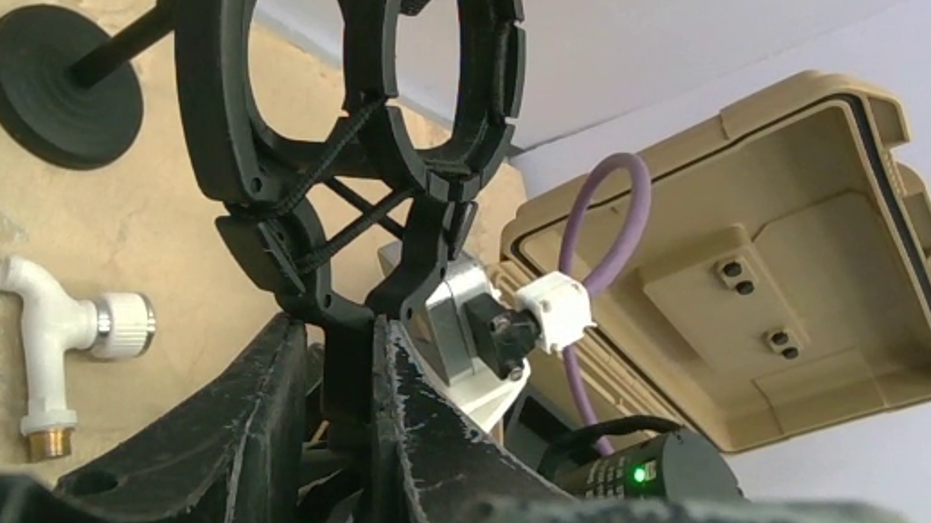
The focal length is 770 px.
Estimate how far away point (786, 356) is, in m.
0.655
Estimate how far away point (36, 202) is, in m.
0.454
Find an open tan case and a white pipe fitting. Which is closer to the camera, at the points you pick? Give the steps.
Open tan case: pixel (757, 270), depth ≈ 57.4 cm
White pipe fitting: pixel (65, 333), depth ≈ 41.5 cm
Comparison: 41.5 < 57.4
Closer to the camera: white pipe fitting
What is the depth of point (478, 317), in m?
0.241
